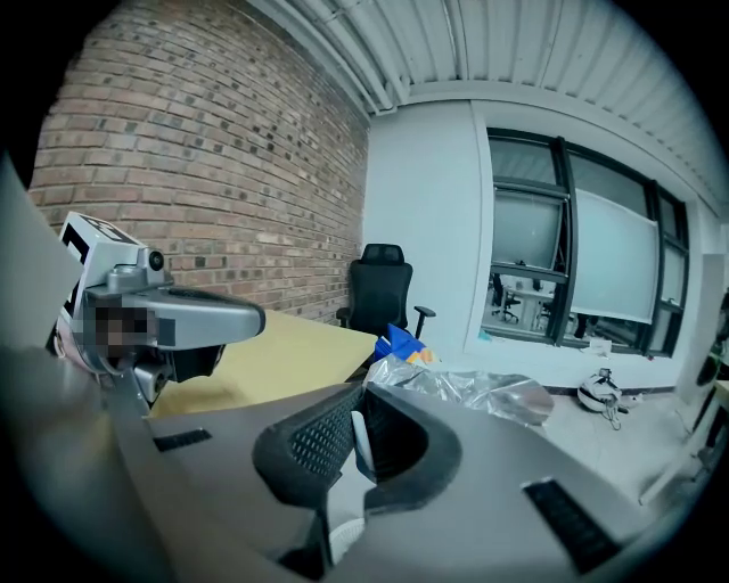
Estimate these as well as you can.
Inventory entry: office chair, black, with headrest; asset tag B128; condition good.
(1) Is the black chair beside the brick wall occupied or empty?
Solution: The black chair beside the brick wall is empty.
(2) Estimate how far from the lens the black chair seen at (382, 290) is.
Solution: around 139.2 centimeters
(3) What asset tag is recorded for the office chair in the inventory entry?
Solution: B128
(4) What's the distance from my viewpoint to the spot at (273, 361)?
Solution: around 36.2 centimeters
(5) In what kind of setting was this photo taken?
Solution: An indoor office or workspace
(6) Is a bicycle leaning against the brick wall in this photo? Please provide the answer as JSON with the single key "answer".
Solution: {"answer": "no"}
